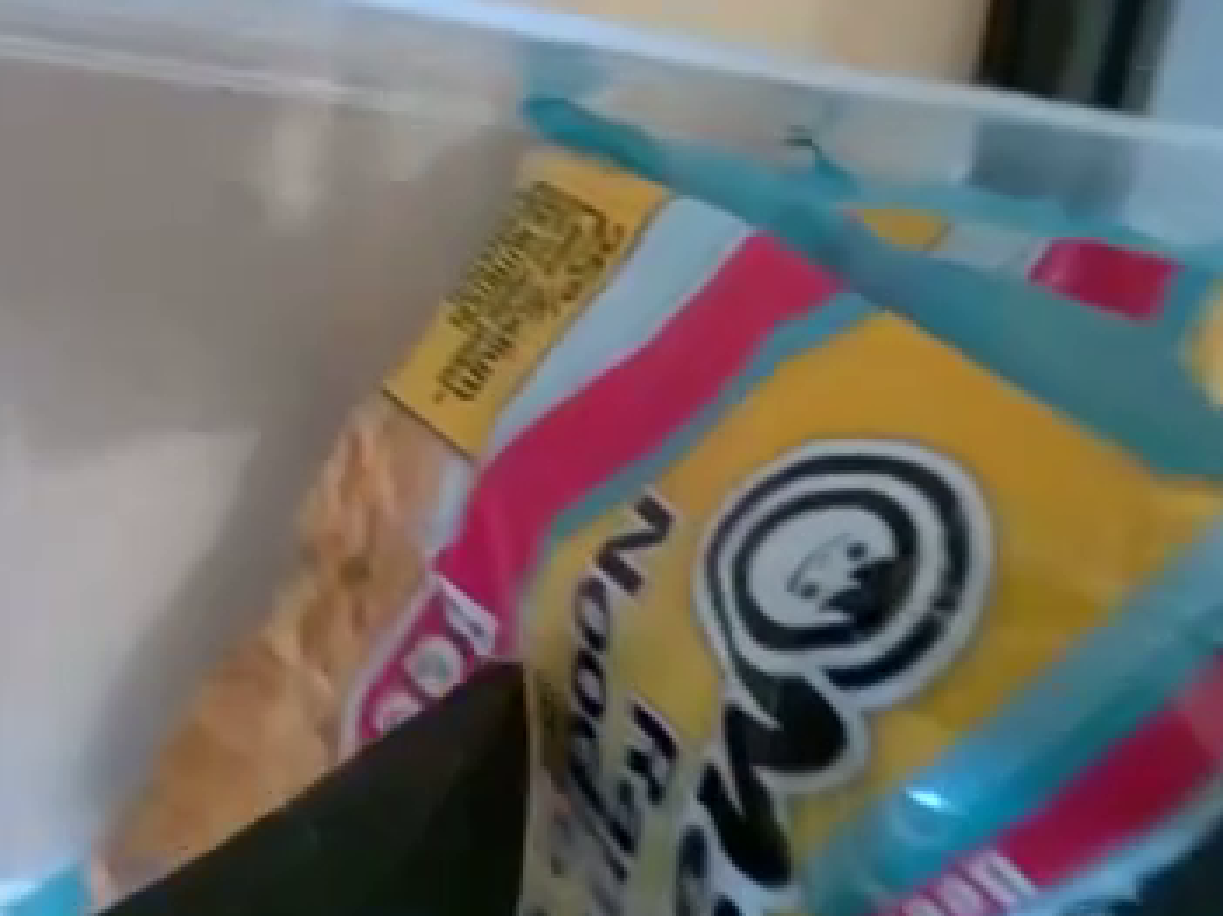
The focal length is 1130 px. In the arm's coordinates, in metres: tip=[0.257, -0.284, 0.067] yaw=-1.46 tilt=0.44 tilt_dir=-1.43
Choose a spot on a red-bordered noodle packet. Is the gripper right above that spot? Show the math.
Red-bordered noodle packet: pixel (834, 670)
Spot straight below the gripper: (509, 494)
Gap right in the image ≈ -0.008 m (as if seen from straight overhead; perspective puts the point's pixel right of the landing spot)
Gap up in the image ≈ 0.017 m (as if seen from straight overhead; perspective puts the point's pixel below the landing spot)
Image right, in the arm's axes = (cos(yaw), sin(yaw)) = (cos(-1.46), sin(-1.46)) = (0.111, -0.994)
Image up, in the arm's axes = (-sin(yaw), cos(yaw)) = (0.994, 0.111)
Move = gap right × image right + gap up × image up = -0.008 × (0.111, -0.994) + 0.017 × (0.994, 0.111) = (0.016, 0.010) m
New position = tip + move = (0.257, -0.284) + (0.016, 0.010) = (0.273, -0.274) m
Distance to move = √(0.016² + 0.010²) = 0.019 m
Lined up (within 0.02 m)? 0.019 < 0.02, so yes
